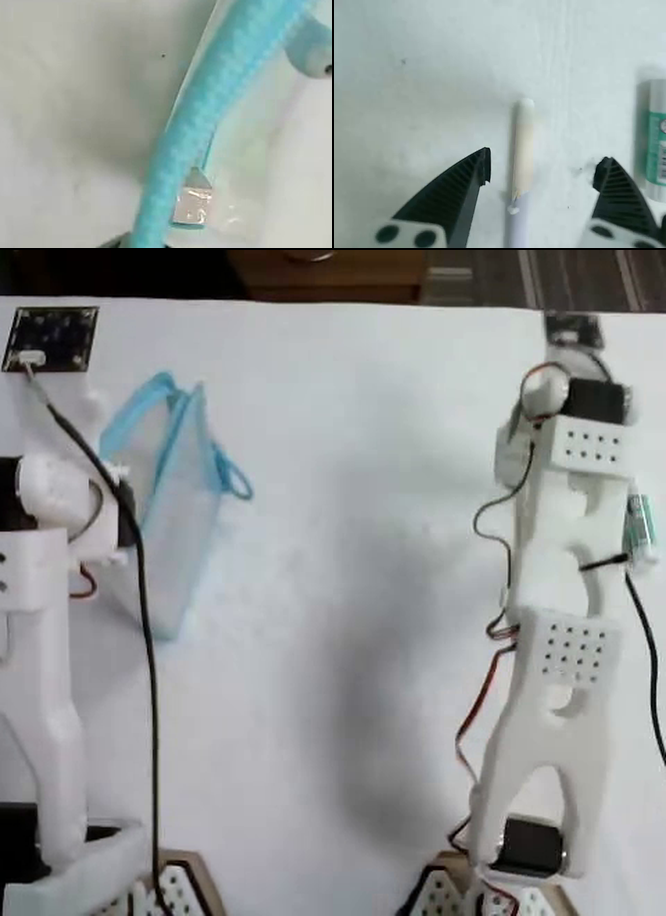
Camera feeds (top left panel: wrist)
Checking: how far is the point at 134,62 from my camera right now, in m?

The point at 134,62 sits about 0.274 m away.

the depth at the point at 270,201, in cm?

The camera is 27.6 cm from the point at 270,201.

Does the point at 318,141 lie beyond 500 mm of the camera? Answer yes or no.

No.

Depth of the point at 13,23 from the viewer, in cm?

Roughly 27.6 cm from the viewpoint.

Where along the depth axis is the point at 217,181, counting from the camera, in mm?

The point at 217,181 sits about 278 mm away.

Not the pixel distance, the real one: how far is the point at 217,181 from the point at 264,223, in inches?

Estimated: 1.3 in.

